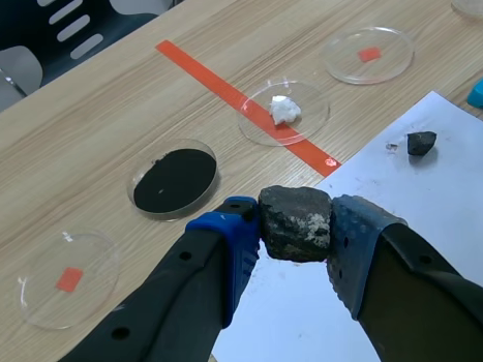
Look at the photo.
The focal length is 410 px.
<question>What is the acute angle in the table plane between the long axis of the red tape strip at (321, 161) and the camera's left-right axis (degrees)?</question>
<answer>54</answer>
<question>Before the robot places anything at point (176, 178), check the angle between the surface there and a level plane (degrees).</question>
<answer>3</answer>
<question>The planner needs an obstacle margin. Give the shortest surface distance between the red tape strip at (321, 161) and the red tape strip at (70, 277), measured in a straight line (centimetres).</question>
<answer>21.1</answer>
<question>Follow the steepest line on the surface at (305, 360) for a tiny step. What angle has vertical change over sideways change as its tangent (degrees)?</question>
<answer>0</answer>
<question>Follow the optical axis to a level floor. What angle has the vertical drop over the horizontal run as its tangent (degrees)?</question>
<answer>49</answer>
